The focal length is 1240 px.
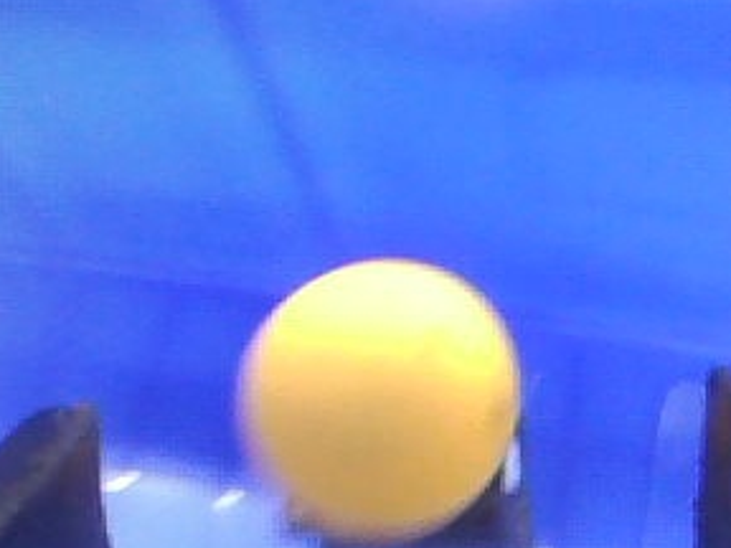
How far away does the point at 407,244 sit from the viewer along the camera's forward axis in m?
0.228

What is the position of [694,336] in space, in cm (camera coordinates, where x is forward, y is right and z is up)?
(23.6, 6.2, -1.2)

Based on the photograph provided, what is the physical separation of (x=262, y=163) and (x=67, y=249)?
0.241ft

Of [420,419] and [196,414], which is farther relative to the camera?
[196,414]

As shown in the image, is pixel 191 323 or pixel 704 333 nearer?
pixel 704 333

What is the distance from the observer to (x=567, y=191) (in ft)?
0.642

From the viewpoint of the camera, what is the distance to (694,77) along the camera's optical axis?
15.9 centimetres

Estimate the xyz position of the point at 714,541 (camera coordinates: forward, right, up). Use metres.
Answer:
(0.115, 0.032, -0.024)

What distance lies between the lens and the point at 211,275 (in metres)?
0.260

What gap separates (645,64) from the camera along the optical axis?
159 millimetres

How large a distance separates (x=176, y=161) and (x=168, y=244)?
3.9cm

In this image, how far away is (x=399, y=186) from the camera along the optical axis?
0.207 metres

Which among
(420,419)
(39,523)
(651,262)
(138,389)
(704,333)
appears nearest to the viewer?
(39,523)

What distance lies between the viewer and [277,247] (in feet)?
0.792

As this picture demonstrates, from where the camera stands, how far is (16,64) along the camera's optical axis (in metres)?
0.197

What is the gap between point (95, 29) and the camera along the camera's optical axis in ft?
0.595

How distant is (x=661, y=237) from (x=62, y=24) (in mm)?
101

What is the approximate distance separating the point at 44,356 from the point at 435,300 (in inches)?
4.69

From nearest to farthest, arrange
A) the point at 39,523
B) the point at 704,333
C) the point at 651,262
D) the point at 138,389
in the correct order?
the point at 39,523, the point at 651,262, the point at 704,333, the point at 138,389

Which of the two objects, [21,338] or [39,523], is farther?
[21,338]

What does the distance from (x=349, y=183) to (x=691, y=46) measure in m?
0.073

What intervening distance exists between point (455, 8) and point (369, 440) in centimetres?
5.9

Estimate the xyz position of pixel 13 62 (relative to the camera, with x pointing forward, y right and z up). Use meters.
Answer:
(0.196, -0.055, 0.033)
